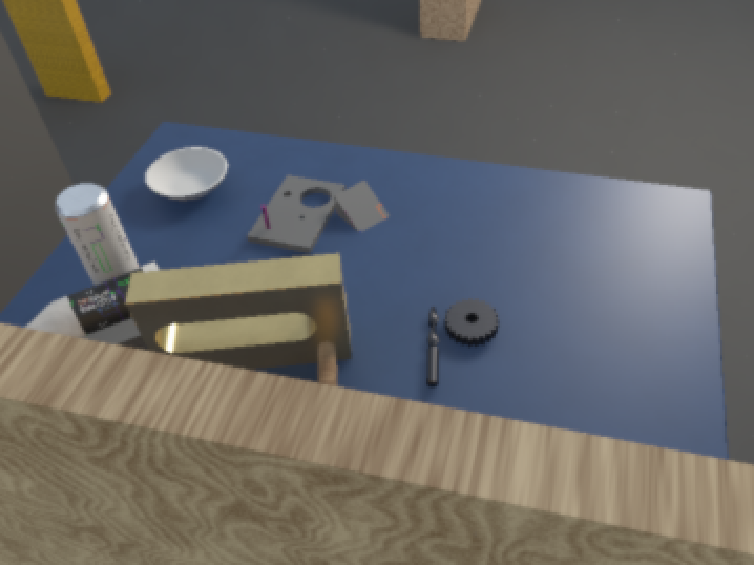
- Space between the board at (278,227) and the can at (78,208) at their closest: 131 mm
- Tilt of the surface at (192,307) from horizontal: 88°
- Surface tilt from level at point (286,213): 0°
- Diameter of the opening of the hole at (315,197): 42 mm
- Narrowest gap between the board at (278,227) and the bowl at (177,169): 71 mm
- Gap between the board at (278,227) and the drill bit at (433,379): 179 mm
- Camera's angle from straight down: 44°
